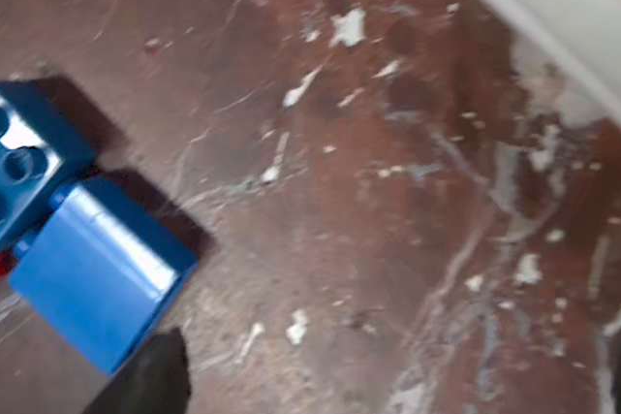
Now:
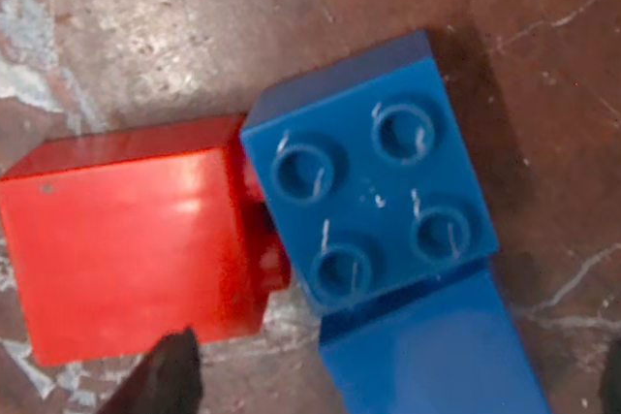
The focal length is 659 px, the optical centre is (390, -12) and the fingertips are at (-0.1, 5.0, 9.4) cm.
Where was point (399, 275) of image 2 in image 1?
[17, 205]
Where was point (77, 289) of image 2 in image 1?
out of view
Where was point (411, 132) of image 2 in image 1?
out of view
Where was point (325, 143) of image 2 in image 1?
out of view
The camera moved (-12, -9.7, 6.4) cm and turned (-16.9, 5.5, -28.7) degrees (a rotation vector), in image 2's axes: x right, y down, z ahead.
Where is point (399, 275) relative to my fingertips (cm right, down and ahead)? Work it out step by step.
Same point in image 1: (17, 205)
Lens distortion: small
Corrected for the turn = (17, 205) rotated by (16.9, -5.5, 28.7) degrees = (-79, -211)
Disparity in y = -211 - 275 = -486 px
Pixels from centre = -211 - (-12) = -199 px
Depth = (focal length * move down - pixels from centre * move ahead) / disparity = (659 * (-9.7) - (-199) * 6.4) / (-486) = (-6392.3 - (-1273.6)) / (-486) = -5118.7 / (-486) = 10.5 cm
Right of the camera ≈ 0.1 cm
Down from the camera ≈ 4.3 cm
Offset = (right, down, depth) - fingertips = (0.1, 4.3, 10.5) - (-0.1, 5.0, 9.4) = (0.2, -0.7, 1.1) cm
Between the fingers? maybe
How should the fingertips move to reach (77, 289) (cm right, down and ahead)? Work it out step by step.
Same point in image 1: out of view, so can't triangulate
Estimated depth ≈ 10.8 cm
Right of the camera ≈ -5.1 cm
Down from the camera ≈ 4.6 cm
Offset = (right, down, depth) - fingertips = (-5.1, 4.6, 10.8) - (-0.1, 5.0, 9.4) = (-5.0, -0.4, 1.4) cm
Between the fingers? no
